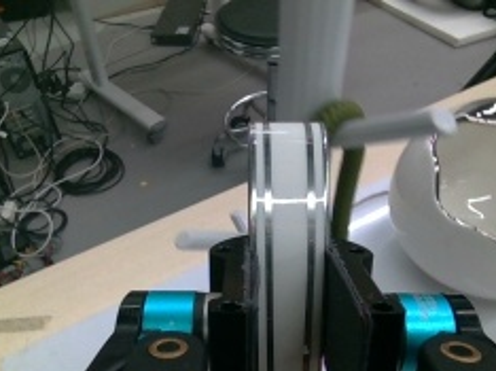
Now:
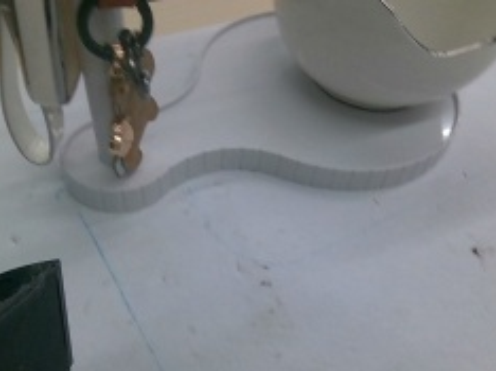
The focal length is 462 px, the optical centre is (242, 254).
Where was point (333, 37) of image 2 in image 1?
[458, 263]
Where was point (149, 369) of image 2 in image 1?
out of view
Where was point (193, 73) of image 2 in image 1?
hidden
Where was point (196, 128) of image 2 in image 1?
hidden
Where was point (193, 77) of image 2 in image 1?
hidden
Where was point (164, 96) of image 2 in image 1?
hidden
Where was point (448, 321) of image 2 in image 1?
out of view
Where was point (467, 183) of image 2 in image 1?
out of view
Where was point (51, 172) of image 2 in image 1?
out of view
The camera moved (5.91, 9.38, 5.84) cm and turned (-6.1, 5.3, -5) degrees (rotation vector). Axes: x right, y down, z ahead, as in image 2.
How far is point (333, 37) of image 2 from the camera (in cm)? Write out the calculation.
Same point in image 1: (458, 263)
Lens distortion: small
Without the rotation = (458, 263) rotated by (6.1, -5.3, 5) degrees = (409, 231)
Shift in y = 231 − 37 = 194 px
Pixels from centre = 231 − 254 = -23 px
Depth = (focal length × move down − pixels from centre × move ahead) ÷ shift = (462 × 9.38 − (-23) × 5.84) ÷ 194 = (4333.56 − (-134.32)) ÷ 194 = 4467.88 ÷ 194 = 23.0 cm
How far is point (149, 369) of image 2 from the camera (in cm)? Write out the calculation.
Same point in image 1: out of view, so can't triangulate
Estimated depth ≈ 19.0 cm
